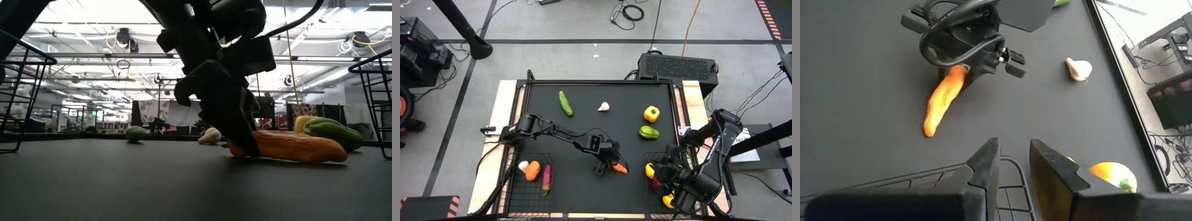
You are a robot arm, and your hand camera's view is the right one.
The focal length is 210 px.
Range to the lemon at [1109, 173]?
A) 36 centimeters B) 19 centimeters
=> A
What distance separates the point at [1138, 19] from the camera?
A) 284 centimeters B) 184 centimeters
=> A
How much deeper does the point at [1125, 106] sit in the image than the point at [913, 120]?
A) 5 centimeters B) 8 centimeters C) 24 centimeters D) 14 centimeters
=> C
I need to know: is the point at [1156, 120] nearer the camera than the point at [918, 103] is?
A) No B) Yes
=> A
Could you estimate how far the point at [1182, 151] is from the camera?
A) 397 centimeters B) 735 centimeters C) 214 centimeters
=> C
